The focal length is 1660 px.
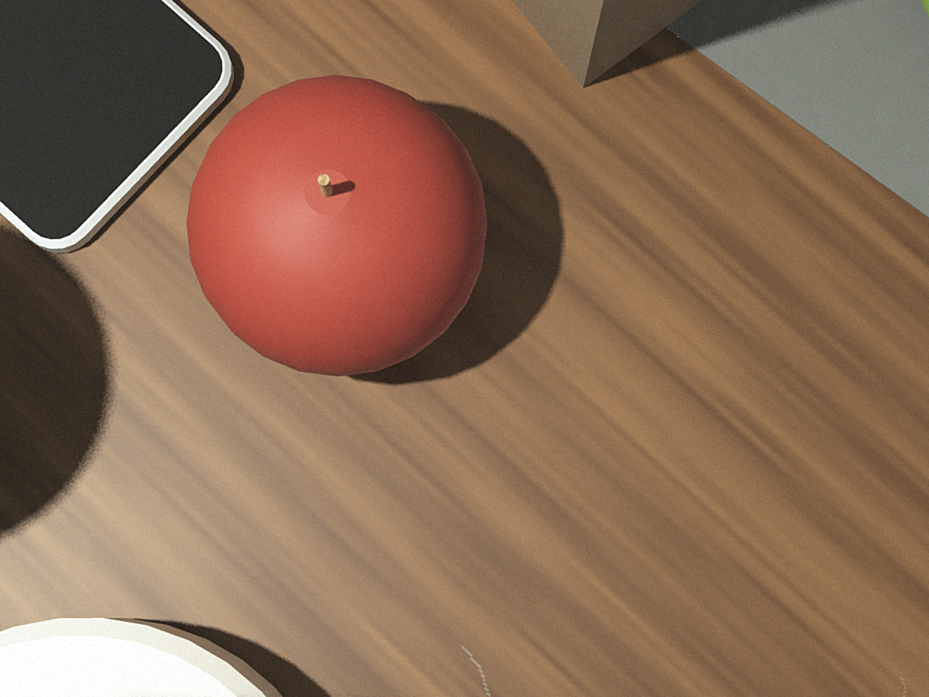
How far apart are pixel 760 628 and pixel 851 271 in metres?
0.095

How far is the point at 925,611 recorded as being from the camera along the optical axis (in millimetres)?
416

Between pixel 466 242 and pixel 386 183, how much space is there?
2.5 centimetres

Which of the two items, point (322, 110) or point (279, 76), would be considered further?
point (279, 76)

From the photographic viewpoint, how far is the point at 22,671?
379mm

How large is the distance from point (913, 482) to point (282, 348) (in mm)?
164

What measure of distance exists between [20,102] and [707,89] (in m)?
0.178

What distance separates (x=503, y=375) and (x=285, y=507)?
2.55 inches

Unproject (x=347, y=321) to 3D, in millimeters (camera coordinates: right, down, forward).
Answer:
(-26, -6, 372)

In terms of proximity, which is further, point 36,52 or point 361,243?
point 36,52

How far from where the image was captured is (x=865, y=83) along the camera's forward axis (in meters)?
0.438

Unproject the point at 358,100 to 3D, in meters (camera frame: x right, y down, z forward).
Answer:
(-0.024, -0.056, 0.376)

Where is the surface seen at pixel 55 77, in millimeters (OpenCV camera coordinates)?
(-106, -70, 429)

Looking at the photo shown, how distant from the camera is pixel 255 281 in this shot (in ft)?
1.215

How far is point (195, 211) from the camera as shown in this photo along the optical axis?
0.382 m

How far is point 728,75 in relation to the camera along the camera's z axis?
438 mm

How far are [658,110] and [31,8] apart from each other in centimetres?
16.6

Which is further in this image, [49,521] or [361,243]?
[49,521]

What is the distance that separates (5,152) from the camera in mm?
426

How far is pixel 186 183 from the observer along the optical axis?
1.422ft

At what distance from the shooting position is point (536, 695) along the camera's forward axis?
41.3 centimetres
